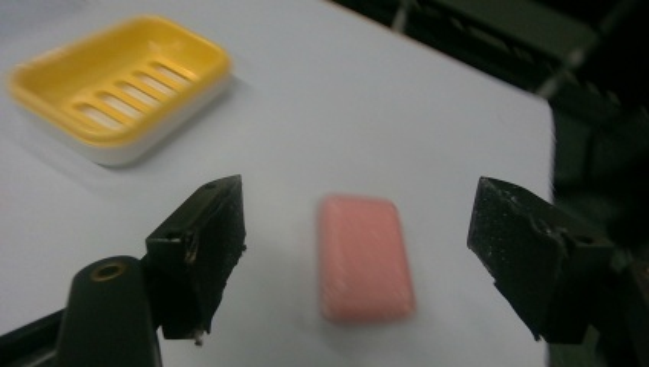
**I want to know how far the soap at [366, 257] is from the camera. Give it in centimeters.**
19.7 centimeters

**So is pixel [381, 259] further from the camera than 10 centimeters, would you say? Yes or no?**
Yes

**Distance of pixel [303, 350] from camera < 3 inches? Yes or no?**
No

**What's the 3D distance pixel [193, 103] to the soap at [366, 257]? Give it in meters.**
0.166 meters

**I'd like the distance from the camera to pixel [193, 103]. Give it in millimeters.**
244 millimeters

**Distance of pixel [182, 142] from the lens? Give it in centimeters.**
25.3 centimeters

